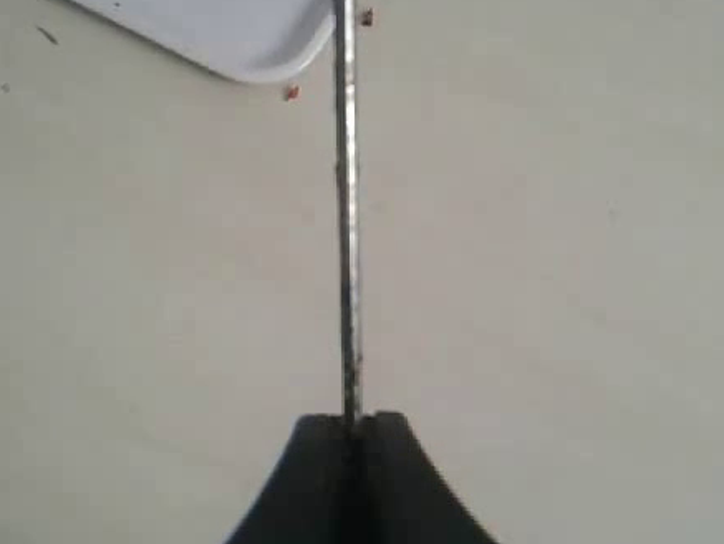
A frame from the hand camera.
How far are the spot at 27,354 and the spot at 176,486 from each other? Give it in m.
0.087 m.
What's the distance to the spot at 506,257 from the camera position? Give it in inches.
13.8 in.
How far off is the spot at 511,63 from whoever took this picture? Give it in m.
0.370 m.
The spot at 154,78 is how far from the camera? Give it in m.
0.375 m.
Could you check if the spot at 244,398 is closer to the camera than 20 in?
Yes.
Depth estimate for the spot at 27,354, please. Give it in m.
0.349 m.
